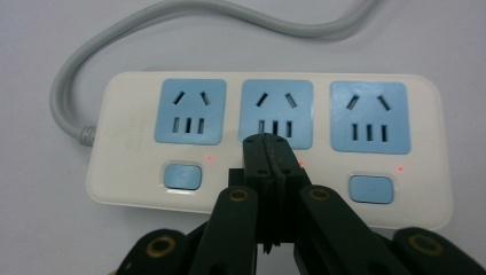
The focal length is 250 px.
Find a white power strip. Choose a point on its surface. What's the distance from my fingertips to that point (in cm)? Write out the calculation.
Where the fingertips would meet: at (264, 154), depth: about 11.4 cm
White power strip: at (358, 123), depth: about 11.2 cm
Forward = object depth - fingertip depth = 11.2 - 11.4 = -0.2 cm
Right of the fingertips: about 4.2 cm
Down from the fingertips: about -1.4 cm
Total distance = sqrt(forward^2 + right^2 + down^2) = sqrt((-0.2)^2 + 4.2^2 + (-1.4)^2) = 4.4 cm
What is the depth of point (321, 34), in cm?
15.5
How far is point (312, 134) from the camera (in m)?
0.11
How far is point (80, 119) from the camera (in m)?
0.16
